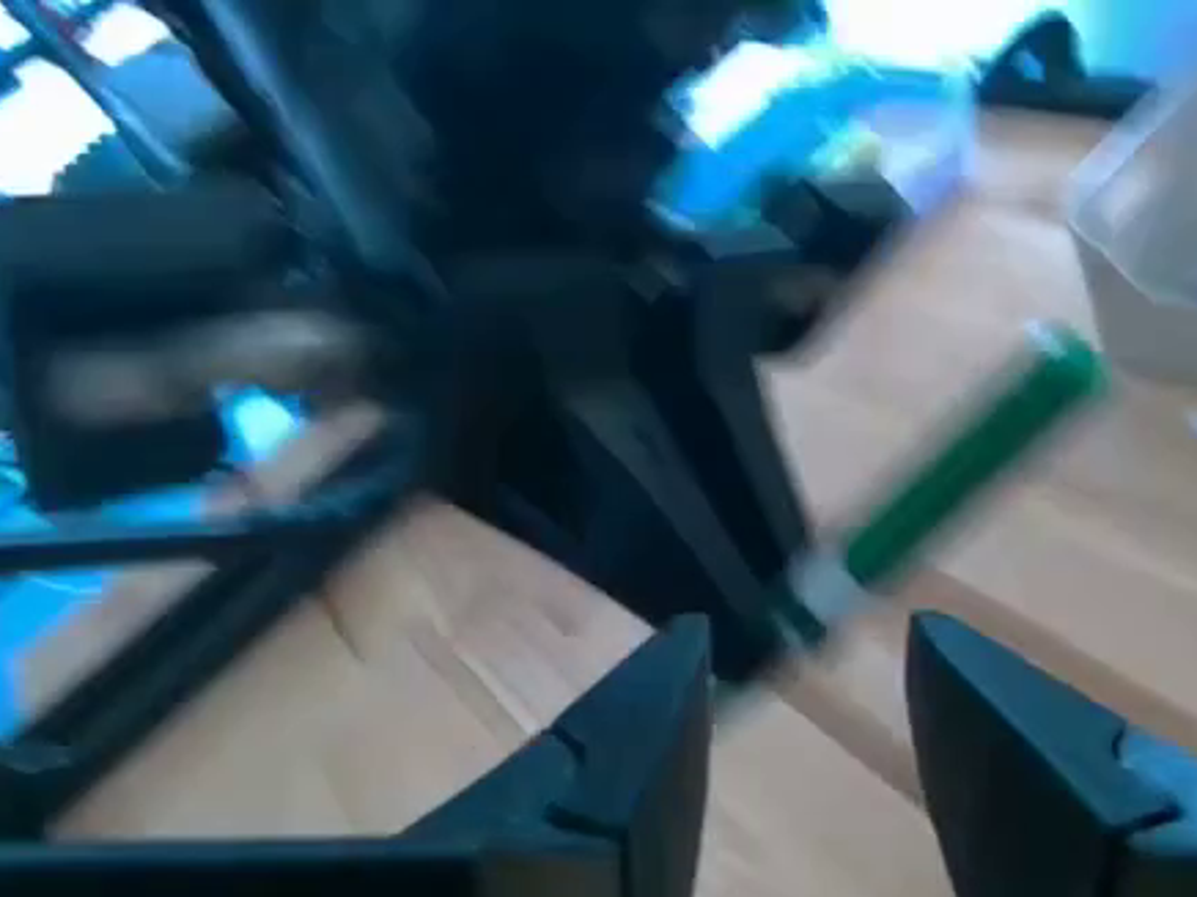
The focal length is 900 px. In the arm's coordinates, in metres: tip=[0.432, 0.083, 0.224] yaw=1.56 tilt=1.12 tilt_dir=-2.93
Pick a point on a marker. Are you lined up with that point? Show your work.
Marker: pixel (951, 470)
Spot straight below the gripper: below the image
Error right in the image ≈ 0.020 m
Error up in the image ≈ 0.021 m
Image right, in the arm's axes = (cos(yaw), sin(yaw)) = (cos(1.56), sin(1.56)) = (0.011, 1.000)
Image up, in the arm's axes = (-sin(yaw), cos(yaw)) = (-1.000, 0.011)
Move = error right × image right + error up × image up = 0.020 × (0.011, 1.000) + 0.021 × (-1.000, 0.011) = (-0.021, 0.020) m
Target = tip + move = (0.432, 0.083) + (-0.021, 0.020) = (0.411, 0.103) m
Distance to move = √((-0.021)² + 0.020²) = 0.029 m
Lined up (within 0.02 m)? 0.029 ≥ 0.02, so no
